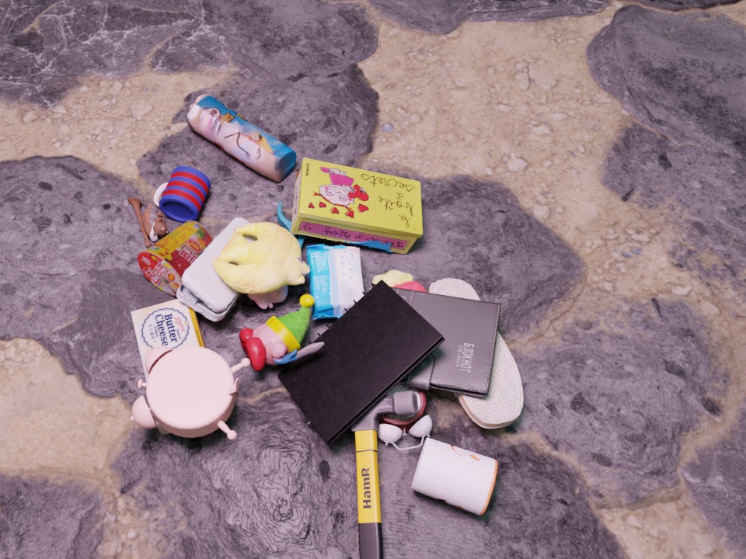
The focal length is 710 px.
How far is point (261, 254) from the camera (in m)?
1.159
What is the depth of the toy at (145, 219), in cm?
131.3
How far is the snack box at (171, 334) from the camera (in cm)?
115.8
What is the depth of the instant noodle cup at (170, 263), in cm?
124.4
